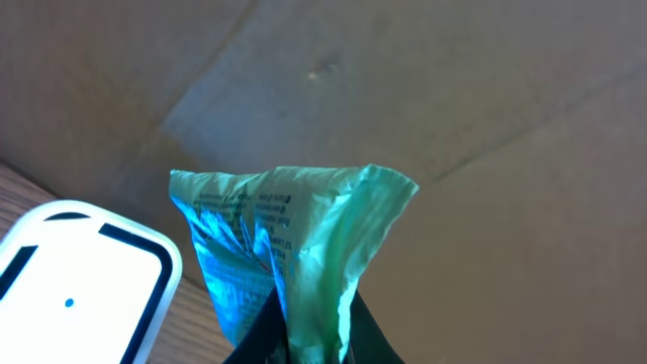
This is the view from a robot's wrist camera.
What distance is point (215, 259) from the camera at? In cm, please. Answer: 11.9 cm.
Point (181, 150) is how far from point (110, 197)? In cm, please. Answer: 8.8 cm.
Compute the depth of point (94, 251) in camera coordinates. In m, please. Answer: 0.175 m.
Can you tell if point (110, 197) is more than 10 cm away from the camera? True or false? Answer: True.
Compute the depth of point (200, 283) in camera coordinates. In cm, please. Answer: 29.4 cm.
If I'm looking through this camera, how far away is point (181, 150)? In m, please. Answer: 0.220 m.
